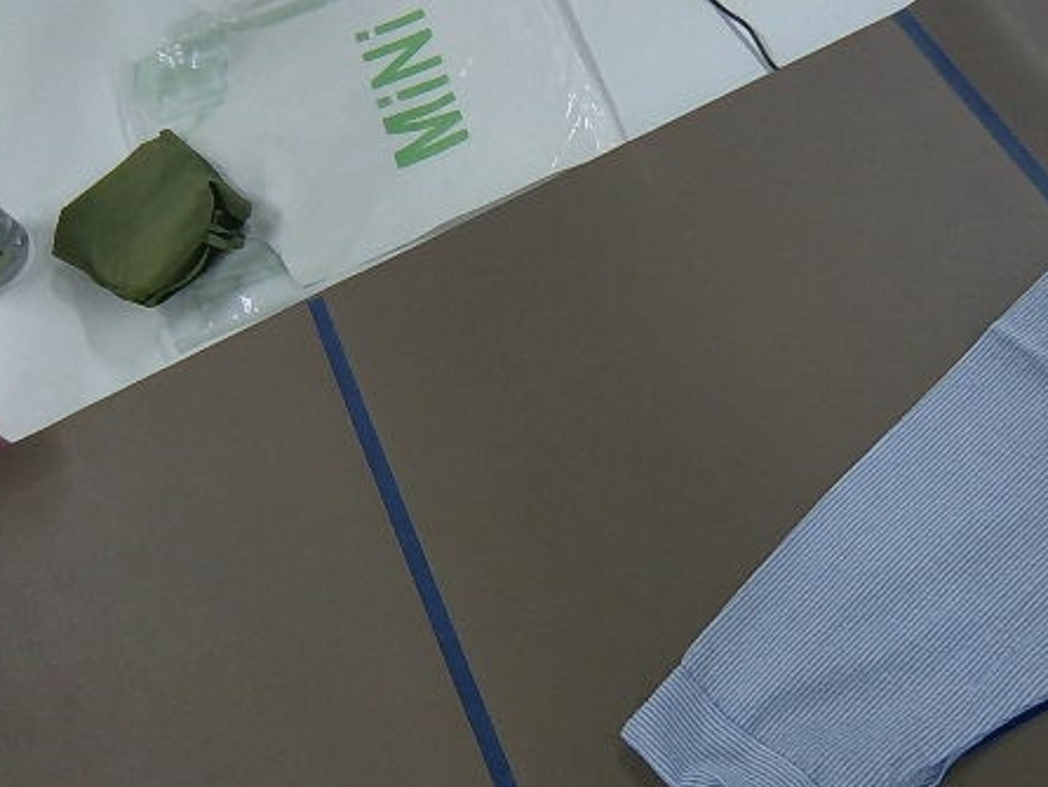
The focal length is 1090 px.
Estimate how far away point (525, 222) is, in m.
0.653
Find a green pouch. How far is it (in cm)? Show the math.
Position in the image: (149, 226)
Opposite edges: (90, 276), (218, 173)
Span in pixels = √((218 − 90)² + (276 − 173)²) = 164 px
Physical span ≈ 11.5 cm
Depth = focal length × physical span ÷ span in pixels = 1090 × 11.5 ÷ 164 = 76.4 cm
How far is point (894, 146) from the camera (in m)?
0.637
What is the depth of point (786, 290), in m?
0.608
